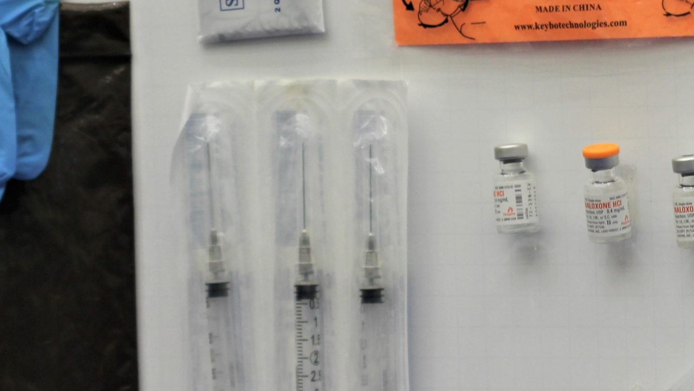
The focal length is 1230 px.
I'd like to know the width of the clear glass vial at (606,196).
17 mm.
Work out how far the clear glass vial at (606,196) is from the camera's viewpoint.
467 mm.
